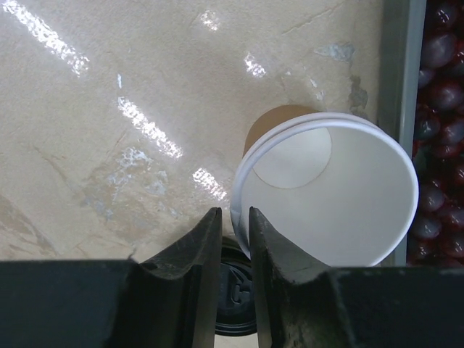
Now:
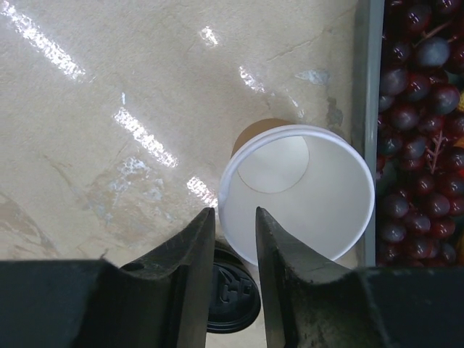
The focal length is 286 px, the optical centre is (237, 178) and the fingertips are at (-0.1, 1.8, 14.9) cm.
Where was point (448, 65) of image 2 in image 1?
out of view
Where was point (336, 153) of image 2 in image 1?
[368, 144]
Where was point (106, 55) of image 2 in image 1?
[98, 31]
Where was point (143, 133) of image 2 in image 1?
[143, 120]
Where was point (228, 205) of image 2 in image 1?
[243, 202]
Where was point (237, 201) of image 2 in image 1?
[252, 198]
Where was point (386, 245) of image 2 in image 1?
[417, 242]
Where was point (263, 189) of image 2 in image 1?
[280, 185]
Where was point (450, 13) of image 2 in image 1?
out of view
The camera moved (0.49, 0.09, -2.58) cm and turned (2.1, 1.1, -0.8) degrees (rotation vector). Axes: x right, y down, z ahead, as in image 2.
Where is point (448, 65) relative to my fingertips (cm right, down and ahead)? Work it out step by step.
Match in image 1: out of view, so can't triangulate
Depth by eye: about 18.2 cm
Right of the camera: about 13.6 cm
Down from the camera: about -7.3 cm
From the fingertips = (right, down, depth) - fingertips = (13.6, -7.3, 18.2) - (-0.1, 1.8, 14.9) = (13.7, -9.1, 3.3) cm
Is that point where the fingertips would close? no
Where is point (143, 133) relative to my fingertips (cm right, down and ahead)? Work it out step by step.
Match in image 1: (143, 120)
Lens distortion: small
Without the rotation = (143, 120) rotated by (-2.1, -1.1, 0.8) degrees = (138, 129)
Shift in x = 138 - 143 = -5 px, too small to triangulate
Depth by eye: about 24.3 cm
Right of the camera = (x - centre x) * depth / focal length = (143 - 237) * 24.3 / 286 = -8.0 cm
Down from the camera = (y - centre y) * depth / focal length = (133 - 178) * 24.3 / 286 = -3.8 cm
From the fingertips = (right, down, depth) - fingertips = (-8.0, -3.8, 24.3) - (-0.1, 1.8, 14.9) = (-7.9, -5.6, 9.4) cm
Is that point where the fingertips would close? no
